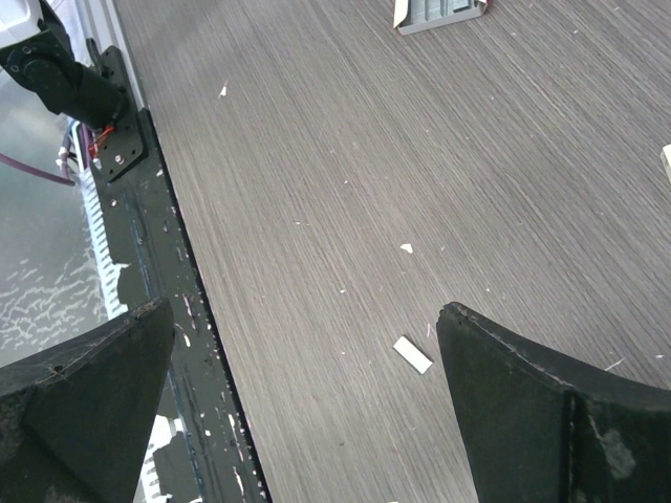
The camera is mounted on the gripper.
Would you say the spot at (x=91, y=369) or the spot at (x=170, y=348) is farther from the camera?
the spot at (x=170, y=348)

Depth to the spot at (x=37, y=102), please. I need it in cm.
67.2 centimeters

Identify whichever of the spot at (x=319, y=336) and the spot at (x=624, y=205) lies farther from the camera.
the spot at (x=319, y=336)

